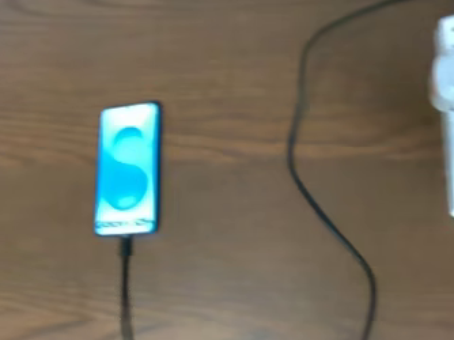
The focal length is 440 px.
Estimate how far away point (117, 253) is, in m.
0.495
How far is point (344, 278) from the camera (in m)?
0.436
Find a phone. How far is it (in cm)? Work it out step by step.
Position in the image: (131, 123)
Endpoints: (126, 234), (130, 104)
Apparent size = √((130 - 126)² + (234 - 104)²) = 130 px
Actual size ≈ 15.3 cm
Depth = focal length · actual size / apparent size = 440 · 15.3 / 130 = 51.8 cm
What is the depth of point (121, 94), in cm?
53.8
